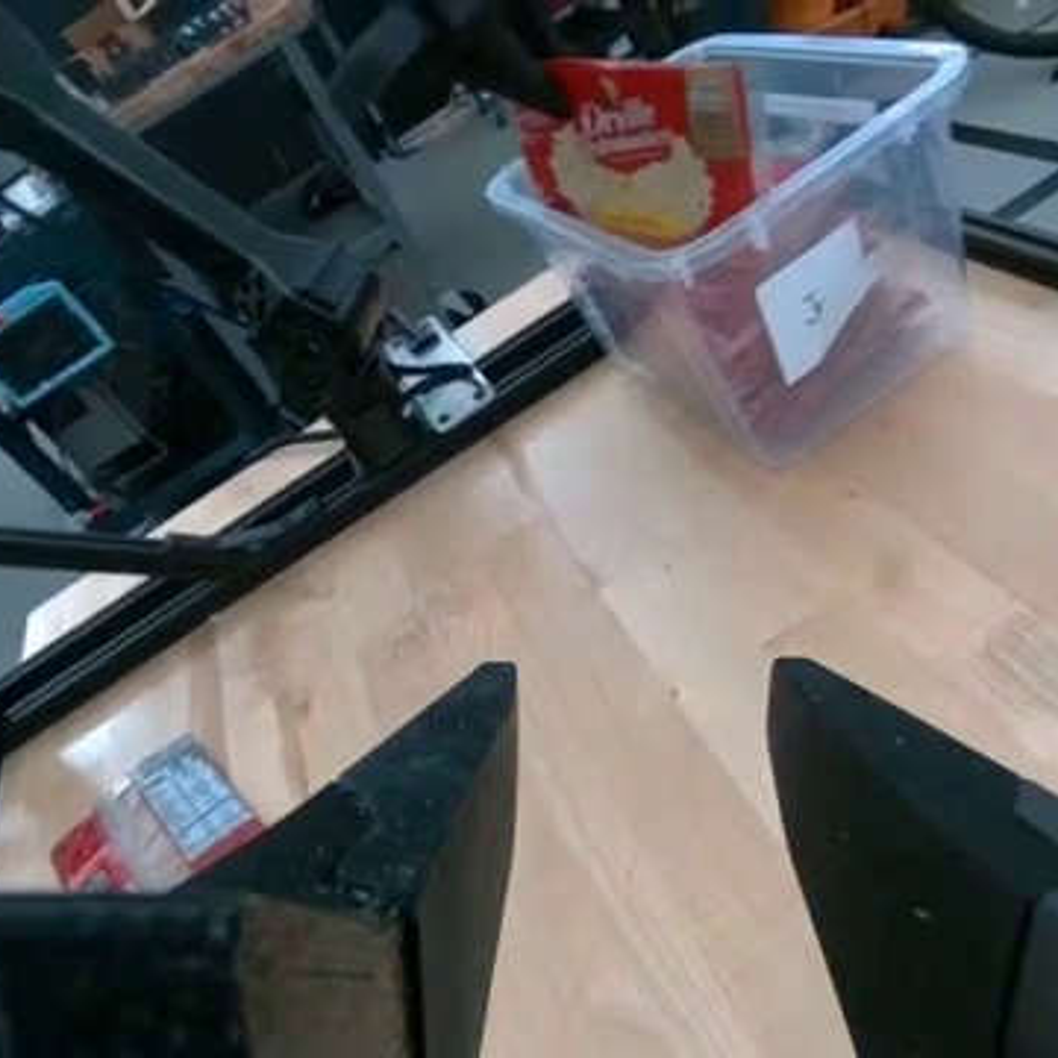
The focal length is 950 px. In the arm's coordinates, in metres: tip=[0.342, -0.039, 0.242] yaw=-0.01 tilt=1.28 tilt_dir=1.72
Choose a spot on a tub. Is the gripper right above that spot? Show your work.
Tub: pixel (839, 265)
Going straight down, the gripper lands: below the image
Offset right in the image: about 0.063 m
Offset up in the image: about 0.360 m
Image right, in the arm's axes = (cos(yaw), sin(yaw)) = (cos(-0.01), sin(-0.01)) = (1.000, -0.010)
Image up, in the arm's axes = (-sin(yaw), cos(yaw)) = (0.010, 1.000)
Move = offset right * image right + offset up * image up = 0.063 * (1.000, -0.010) + 0.360 * (0.010, 1.000) = (0.067, 0.359) m
Target = tip + move = (0.342, -0.039) + (0.067, 0.359) = (0.409, 0.320) m
Distance to move = sqrt(0.067^2 + 0.359^2) = 0.365 m
Lined up (within 0.02 m)? 0.365 >= 0.02, so no
